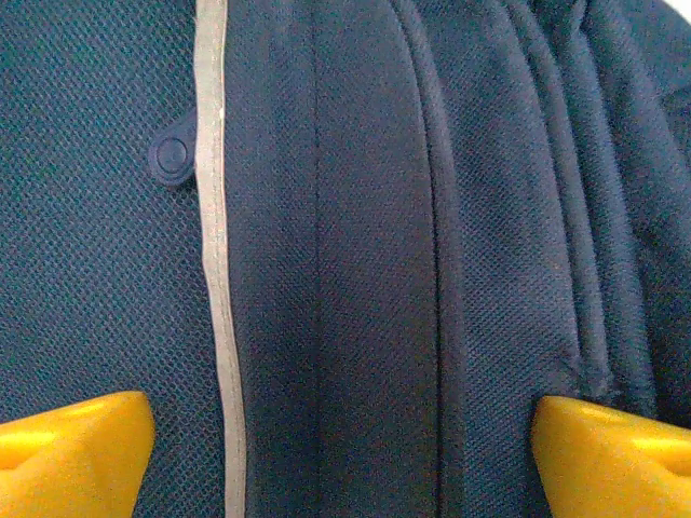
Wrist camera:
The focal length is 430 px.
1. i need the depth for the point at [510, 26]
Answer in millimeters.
100 mm
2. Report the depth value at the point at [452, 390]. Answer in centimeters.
9.2 cm
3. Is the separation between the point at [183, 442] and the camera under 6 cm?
no
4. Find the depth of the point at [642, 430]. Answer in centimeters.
7.4 cm
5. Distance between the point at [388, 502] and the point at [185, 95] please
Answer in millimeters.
101 mm
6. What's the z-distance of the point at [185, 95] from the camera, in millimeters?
91 mm
